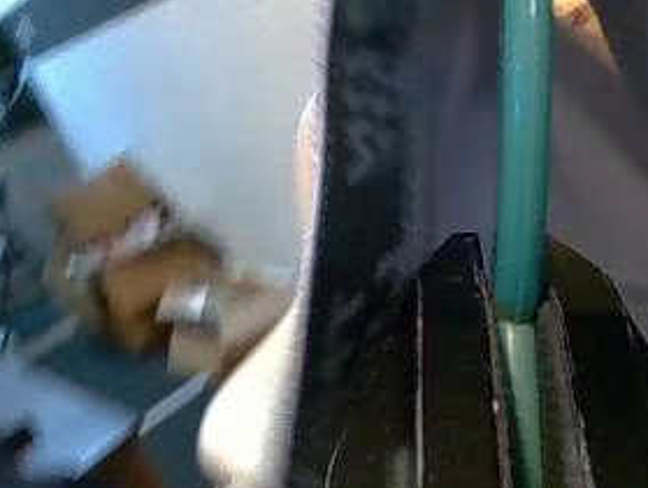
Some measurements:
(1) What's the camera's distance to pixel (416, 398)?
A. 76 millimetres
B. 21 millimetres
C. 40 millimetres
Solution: A
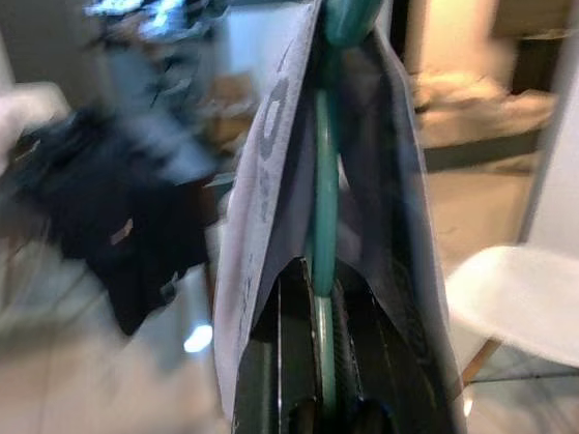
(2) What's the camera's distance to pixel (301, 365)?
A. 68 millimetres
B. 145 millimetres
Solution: A
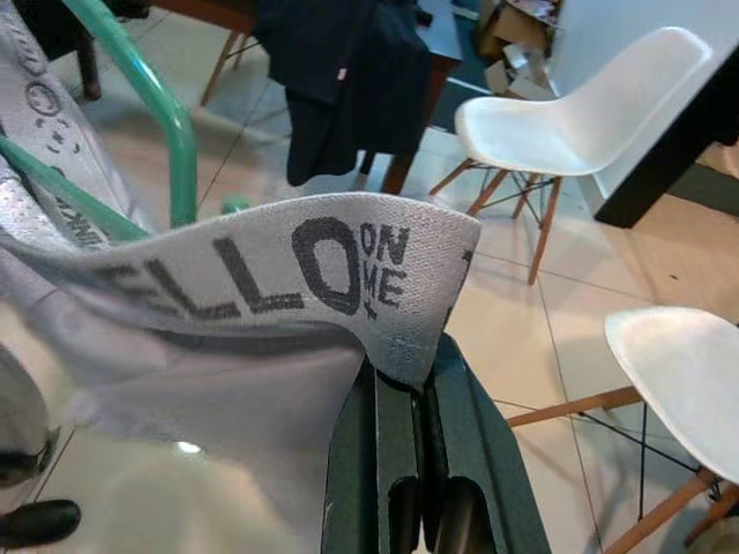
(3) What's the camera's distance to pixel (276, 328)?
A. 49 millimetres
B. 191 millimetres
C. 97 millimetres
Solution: C
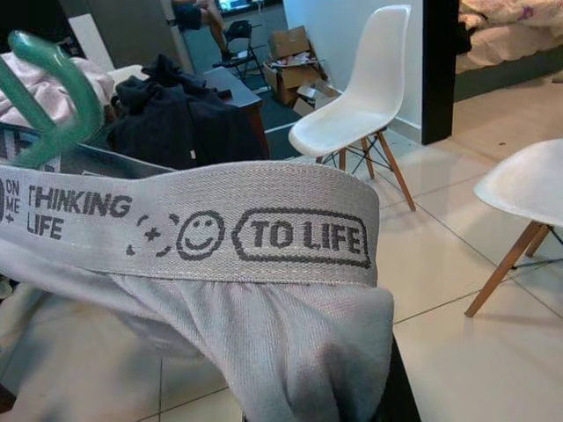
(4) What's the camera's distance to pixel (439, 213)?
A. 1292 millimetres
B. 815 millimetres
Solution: A
